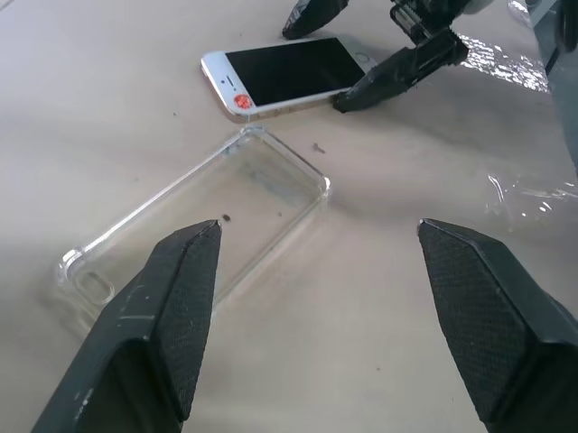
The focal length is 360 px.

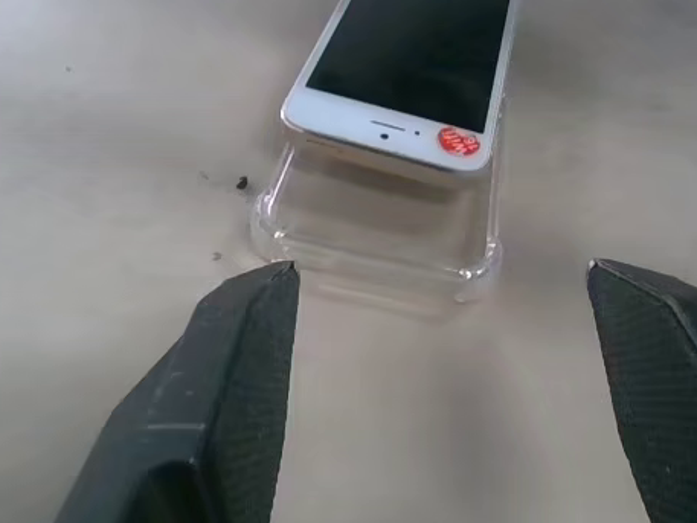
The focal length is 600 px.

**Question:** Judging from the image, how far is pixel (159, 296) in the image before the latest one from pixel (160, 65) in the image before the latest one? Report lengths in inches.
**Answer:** 7.1

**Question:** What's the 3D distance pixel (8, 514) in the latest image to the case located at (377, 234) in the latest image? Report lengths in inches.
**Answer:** 3.6

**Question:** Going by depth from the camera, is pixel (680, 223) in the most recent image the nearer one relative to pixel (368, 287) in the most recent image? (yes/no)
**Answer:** No

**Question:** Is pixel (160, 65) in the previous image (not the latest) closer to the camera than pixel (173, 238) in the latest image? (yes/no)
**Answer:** No

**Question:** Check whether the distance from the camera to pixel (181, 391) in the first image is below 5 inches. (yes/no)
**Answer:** Yes

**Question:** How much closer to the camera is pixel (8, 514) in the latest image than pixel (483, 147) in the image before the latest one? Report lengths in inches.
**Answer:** 5.2

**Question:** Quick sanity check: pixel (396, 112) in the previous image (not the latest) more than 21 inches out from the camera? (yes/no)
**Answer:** No

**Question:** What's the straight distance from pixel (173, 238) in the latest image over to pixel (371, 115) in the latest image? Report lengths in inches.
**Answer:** 2.4

